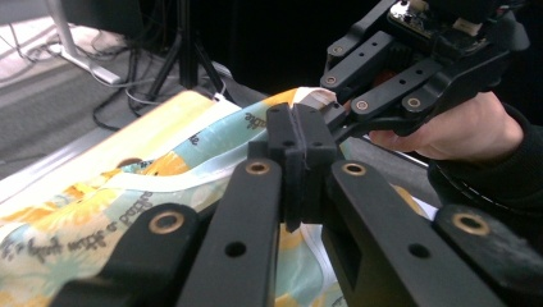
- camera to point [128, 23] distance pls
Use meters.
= 1.55
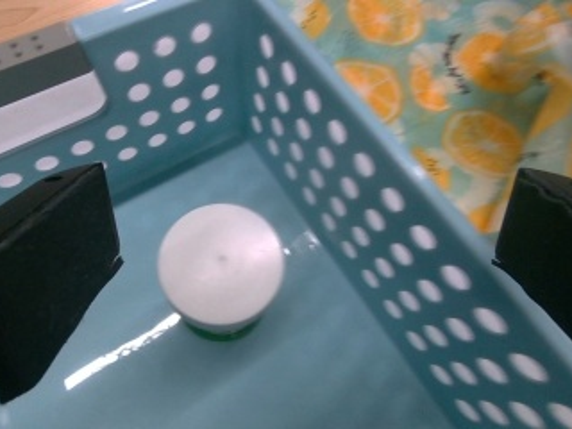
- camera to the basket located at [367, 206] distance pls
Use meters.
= 0.14
